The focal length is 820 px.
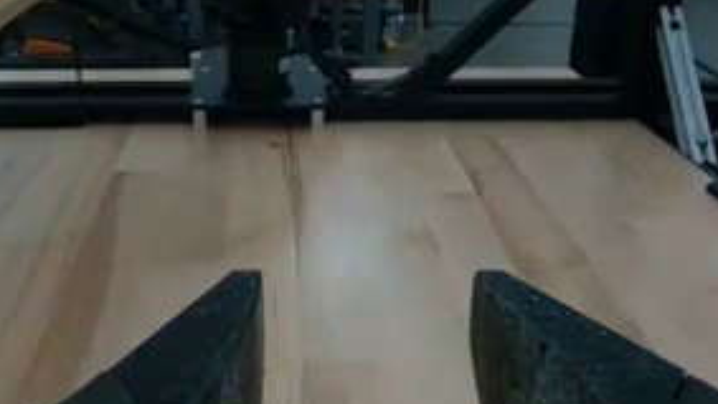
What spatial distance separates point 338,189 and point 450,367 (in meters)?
0.226

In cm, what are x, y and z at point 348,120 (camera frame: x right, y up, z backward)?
(-1.0, 7.6, -76.4)

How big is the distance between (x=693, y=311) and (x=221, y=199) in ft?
1.048

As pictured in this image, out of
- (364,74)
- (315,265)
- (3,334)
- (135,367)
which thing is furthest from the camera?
(364,74)

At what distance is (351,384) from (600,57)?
0.570 m

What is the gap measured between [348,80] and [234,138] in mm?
141

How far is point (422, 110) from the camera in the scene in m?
0.772

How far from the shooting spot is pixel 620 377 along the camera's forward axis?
76 millimetres

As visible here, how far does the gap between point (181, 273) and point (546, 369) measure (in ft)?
1.422

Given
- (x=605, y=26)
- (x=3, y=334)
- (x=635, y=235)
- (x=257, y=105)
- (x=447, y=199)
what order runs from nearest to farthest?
(x=3, y=334) → (x=635, y=235) → (x=447, y=199) → (x=257, y=105) → (x=605, y=26)

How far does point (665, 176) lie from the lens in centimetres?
67.1

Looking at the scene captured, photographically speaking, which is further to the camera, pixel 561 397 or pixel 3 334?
pixel 3 334

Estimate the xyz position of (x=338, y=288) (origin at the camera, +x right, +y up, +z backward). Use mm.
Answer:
(-13, -51, -489)

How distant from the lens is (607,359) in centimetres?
8.0

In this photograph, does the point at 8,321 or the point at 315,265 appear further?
the point at 315,265

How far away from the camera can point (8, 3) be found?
0.512 meters

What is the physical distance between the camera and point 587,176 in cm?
66.5

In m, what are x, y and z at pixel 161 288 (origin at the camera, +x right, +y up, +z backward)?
(-0.117, -0.051, -0.480)

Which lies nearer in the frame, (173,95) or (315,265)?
(315,265)

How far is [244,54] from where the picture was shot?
28.98 inches

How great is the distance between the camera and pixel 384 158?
26.96 inches

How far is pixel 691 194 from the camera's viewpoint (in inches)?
24.96
